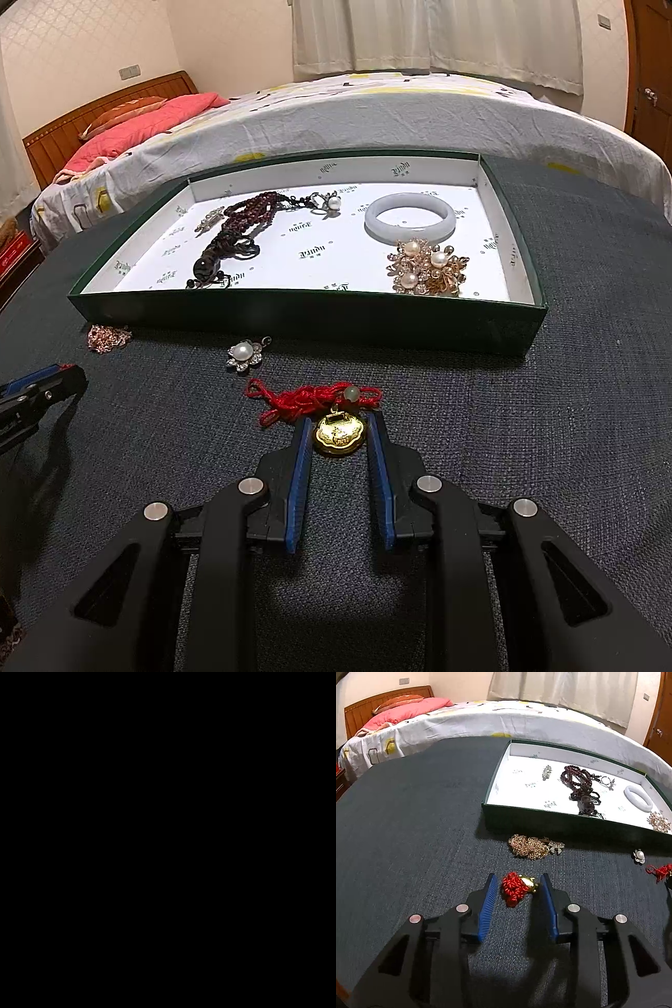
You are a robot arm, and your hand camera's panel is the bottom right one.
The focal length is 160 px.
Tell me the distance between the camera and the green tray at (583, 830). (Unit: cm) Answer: Roughly 14.0 cm
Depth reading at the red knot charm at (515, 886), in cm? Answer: Roughly 11.7 cm
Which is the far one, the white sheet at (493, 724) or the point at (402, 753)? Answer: The point at (402, 753)
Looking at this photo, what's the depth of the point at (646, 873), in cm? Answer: Roughly 12.6 cm
